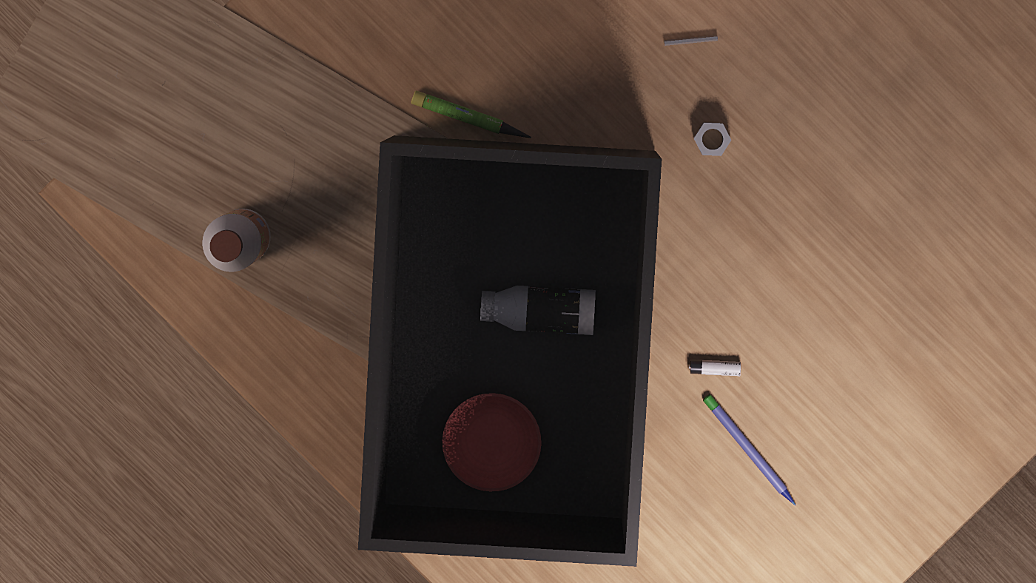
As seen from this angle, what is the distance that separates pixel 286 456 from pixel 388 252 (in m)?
0.929

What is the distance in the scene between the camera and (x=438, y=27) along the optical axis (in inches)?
119.71

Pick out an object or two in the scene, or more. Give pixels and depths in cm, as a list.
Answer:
- bottle (236, 240): 290.3 cm
- battery (715, 368): 304.8 cm

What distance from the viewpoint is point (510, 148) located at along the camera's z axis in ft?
9.418

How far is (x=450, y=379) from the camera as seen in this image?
3062 mm

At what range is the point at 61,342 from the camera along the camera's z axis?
147.33 inches

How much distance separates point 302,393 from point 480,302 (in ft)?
0.660

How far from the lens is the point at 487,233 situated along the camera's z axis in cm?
305.0

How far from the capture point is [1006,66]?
3.033m

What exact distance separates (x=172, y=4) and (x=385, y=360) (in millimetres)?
428

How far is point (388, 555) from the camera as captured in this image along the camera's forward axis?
3.755 meters

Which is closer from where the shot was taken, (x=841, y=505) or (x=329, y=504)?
(x=841, y=505)

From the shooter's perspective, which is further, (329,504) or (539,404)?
(329,504)

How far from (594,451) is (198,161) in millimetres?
489

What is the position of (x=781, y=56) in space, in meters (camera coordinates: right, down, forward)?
(0.260, -0.232, 3.037)

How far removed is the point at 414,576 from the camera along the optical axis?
375.7cm

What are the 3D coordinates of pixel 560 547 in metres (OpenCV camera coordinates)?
(0.040, 0.240, 2.867)
